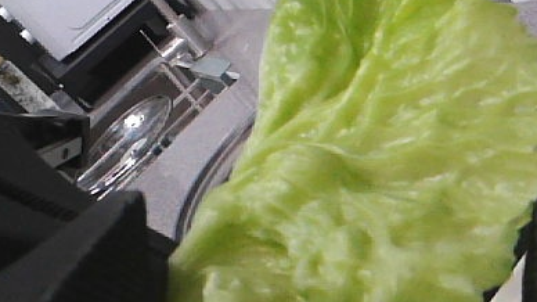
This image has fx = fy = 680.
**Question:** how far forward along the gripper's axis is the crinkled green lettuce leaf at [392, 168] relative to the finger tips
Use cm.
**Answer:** 2.0 cm.

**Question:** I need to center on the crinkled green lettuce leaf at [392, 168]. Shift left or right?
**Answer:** Right.

